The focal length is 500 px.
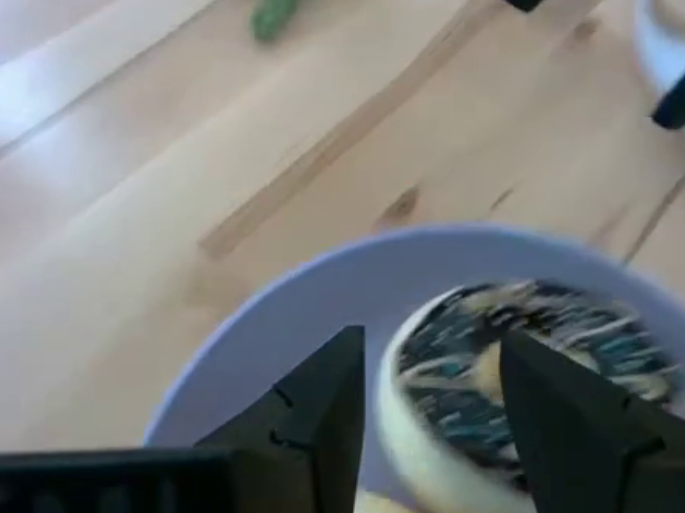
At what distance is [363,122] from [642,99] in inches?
5.95

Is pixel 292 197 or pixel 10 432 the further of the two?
pixel 292 197

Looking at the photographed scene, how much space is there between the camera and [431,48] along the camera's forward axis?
0.266 meters

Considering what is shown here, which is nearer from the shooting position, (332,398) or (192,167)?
(332,398)

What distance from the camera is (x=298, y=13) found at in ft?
0.904

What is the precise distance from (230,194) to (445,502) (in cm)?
15.4

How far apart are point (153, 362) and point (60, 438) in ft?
0.124

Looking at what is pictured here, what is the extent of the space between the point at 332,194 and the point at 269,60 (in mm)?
87

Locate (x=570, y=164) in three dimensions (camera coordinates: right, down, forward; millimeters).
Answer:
(111, -45, 233)

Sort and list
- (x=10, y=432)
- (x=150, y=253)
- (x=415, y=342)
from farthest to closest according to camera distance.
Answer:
(x=150, y=253) > (x=10, y=432) > (x=415, y=342)

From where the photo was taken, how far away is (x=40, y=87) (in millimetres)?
252

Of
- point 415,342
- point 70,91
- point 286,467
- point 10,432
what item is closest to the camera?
point 286,467

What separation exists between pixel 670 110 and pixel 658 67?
20.8 cm

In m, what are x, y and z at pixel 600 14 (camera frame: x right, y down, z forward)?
(0.153, -0.143, 0.281)

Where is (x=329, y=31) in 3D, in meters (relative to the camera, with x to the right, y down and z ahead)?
(-0.006, -0.120, 0.270)

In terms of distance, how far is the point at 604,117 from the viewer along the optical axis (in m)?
0.246

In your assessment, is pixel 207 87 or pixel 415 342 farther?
pixel 207 87

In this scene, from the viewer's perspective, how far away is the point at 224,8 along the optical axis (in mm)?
275

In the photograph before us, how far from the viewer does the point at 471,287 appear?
17.2 centimetres

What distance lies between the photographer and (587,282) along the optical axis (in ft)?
0.586

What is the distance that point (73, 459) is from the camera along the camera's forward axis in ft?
0.121

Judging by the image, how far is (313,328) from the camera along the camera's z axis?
0.595ft

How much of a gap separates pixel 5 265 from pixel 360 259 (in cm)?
14.3
